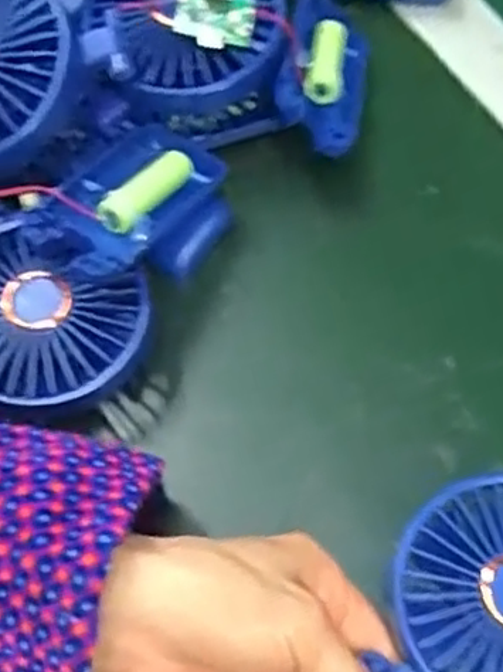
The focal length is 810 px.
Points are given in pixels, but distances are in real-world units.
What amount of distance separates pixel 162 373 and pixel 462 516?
0.153 m

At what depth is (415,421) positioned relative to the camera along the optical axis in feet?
1.170

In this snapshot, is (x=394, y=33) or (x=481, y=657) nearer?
(x=481, y=657)

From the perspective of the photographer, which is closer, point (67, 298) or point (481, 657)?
point (481, 657)

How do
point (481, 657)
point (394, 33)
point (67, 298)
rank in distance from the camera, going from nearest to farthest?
point (481, 657), point (67, 298), point (394, 33)

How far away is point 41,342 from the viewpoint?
1.094ft

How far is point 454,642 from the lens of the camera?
0.274 meters

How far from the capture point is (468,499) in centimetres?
29.4

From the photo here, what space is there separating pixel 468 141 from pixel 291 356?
0.445 ft

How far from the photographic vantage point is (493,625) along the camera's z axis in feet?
0.908

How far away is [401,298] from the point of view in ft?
1.266

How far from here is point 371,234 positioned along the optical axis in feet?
1.327

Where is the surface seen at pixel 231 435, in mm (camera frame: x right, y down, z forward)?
(-9, 46, 367)

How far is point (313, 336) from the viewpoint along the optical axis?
386mm

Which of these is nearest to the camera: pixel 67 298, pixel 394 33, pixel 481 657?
pixel 481 657

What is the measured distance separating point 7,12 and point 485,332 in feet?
0.811

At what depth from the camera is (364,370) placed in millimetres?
373

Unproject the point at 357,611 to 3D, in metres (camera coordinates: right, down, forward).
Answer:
(0.040, 0.104, 0.293)

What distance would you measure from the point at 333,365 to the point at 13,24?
0.640 feet

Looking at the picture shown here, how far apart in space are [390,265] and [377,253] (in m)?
0.010

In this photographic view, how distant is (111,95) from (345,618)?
0.241 m

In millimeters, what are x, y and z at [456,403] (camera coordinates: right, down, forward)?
(92, 31, 360)
